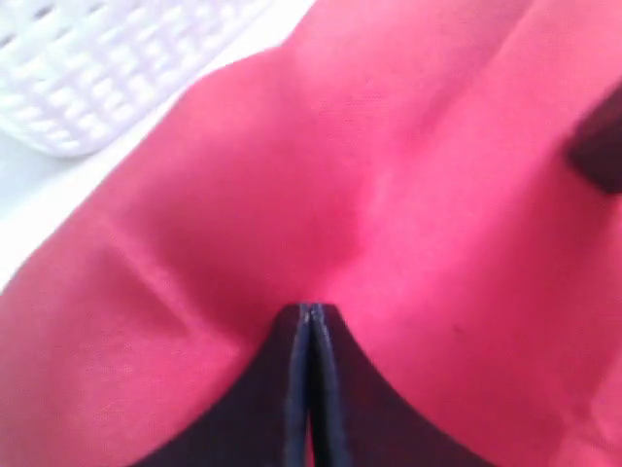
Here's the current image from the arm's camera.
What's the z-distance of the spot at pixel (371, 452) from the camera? 6.1 centimeters
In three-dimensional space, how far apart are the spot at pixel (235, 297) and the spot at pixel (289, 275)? 1.6 centimeters
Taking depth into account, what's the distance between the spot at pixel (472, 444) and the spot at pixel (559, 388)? 2.9 centimeters
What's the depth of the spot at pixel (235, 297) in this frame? 13.1 centimeters
